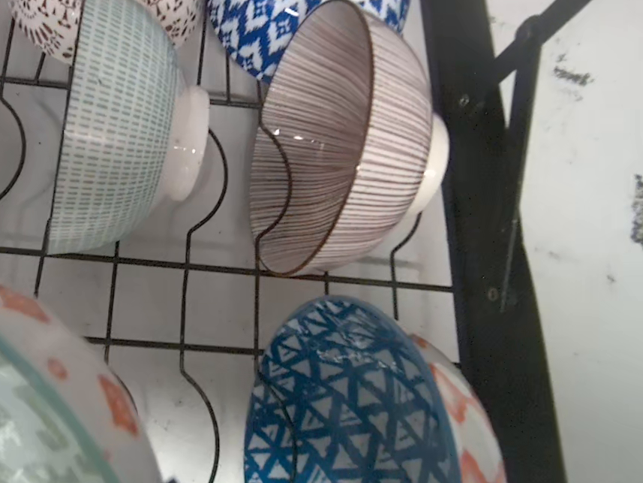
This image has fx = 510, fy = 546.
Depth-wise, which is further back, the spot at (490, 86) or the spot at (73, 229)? spot at (490, 86)
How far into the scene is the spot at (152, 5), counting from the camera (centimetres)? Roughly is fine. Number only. 24
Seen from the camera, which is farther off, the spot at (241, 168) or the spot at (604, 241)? spot at (604, 241)
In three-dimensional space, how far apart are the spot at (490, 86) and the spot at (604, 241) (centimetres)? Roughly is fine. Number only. 14
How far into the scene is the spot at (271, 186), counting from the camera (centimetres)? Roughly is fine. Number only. 28
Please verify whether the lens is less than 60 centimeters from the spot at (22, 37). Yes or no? yes
